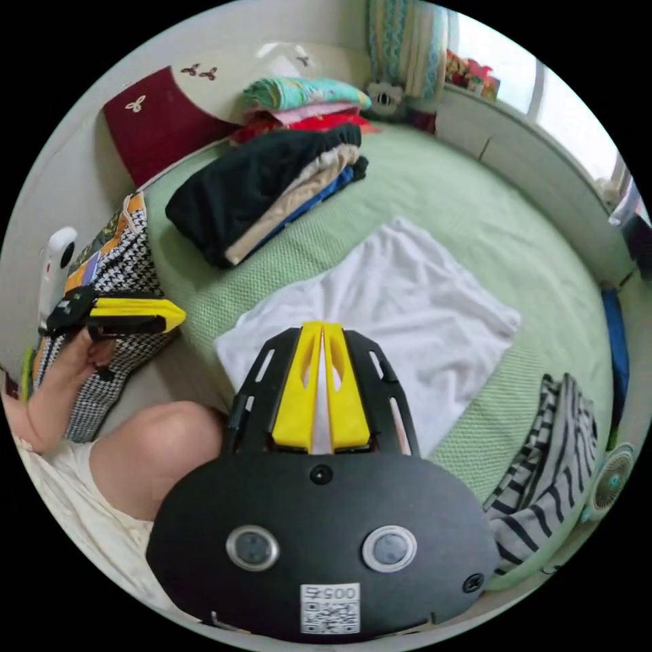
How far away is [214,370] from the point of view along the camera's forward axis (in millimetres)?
239

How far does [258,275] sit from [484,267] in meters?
0.393

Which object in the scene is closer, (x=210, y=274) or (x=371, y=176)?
(x=210, y=274)

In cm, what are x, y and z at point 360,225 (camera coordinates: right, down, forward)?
(5.4, -17.9, 29.6)

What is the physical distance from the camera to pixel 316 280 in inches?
10.23

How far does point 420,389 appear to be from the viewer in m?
0.200

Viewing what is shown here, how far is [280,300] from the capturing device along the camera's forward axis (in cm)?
24.7

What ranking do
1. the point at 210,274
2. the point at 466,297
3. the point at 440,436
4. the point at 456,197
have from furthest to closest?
the point at 456,197 > the point at 210,274 > the point at 466,297 > the point at 440,436

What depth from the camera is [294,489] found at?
4.0cm

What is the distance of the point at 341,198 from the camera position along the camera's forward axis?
1.060 ft

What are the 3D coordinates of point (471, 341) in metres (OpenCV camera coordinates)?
(0.195, 0.016, 0.217)

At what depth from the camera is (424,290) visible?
24.9cm

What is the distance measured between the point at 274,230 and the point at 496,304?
38.4 cm

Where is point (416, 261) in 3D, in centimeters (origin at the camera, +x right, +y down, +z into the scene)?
(13.6, -10.7, 26.7)

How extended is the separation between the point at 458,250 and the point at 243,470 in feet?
1.299

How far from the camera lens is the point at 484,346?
8.41 inches

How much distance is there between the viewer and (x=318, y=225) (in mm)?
296

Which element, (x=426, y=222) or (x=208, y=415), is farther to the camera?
(x=426, y=222)

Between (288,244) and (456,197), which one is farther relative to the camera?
(456,197)

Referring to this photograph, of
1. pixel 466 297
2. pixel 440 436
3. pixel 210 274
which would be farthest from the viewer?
pixel 210 274

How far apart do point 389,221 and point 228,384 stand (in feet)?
1.226

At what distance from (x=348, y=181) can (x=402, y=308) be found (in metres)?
0.272

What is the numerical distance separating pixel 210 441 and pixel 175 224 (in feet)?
1.223
